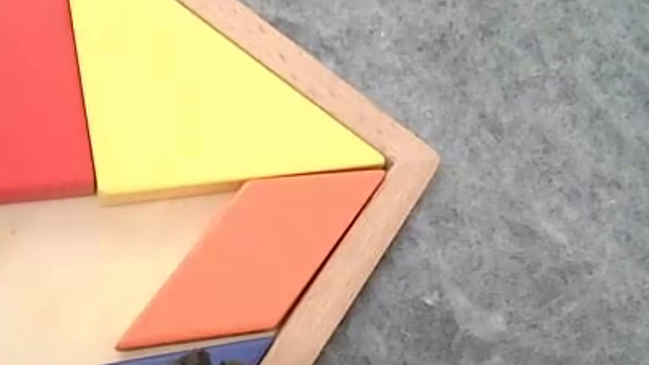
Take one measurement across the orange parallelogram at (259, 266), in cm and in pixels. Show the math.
Actual size ≈ 2.6 cm
Edge pixels: (208, 227), (299, 297)
Apparent size = √((299 - 208)² + (297 - 227)²) = 115 px
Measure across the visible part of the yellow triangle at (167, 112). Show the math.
Actual size ≈ 4.9 cm
Edge pixels: (103, 198), (225, 36)
Apparent size = √((225 - 103)² + (198 - 36)²) = 203 px
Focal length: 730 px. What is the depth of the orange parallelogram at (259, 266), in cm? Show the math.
Depth = focal length × actual size / apparent size = 730 × 2.6 / 115 = 16.5 cm
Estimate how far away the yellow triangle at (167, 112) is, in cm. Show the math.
Depth = focal length × actual size / apparent size = 730 × 4.9 / 203 = 17.6 cm
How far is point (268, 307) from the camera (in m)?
0.164
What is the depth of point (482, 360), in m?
0.184
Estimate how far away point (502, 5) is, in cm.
20.9
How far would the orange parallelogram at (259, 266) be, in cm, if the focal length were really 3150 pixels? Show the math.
Depth = focal length × actual size / apparent size = 3150 × 2.6 / 115 = 71.2 cm
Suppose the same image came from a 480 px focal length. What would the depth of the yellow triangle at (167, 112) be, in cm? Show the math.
Depth = focal length × actual size / apparent size = 480 × 4.9 / 203 = 11.6 cm
